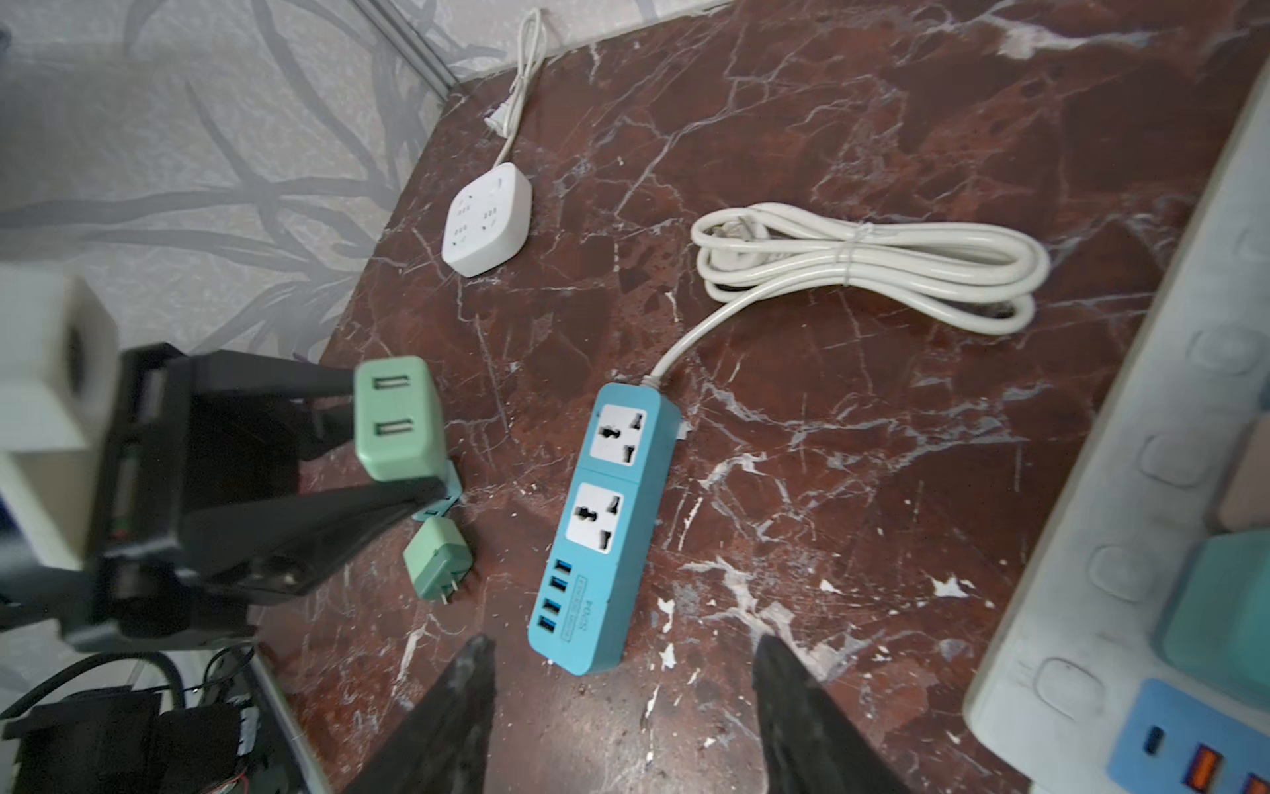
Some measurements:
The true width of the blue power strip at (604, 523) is 2.2 inches.
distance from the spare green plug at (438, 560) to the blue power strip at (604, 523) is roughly 5.8 inches
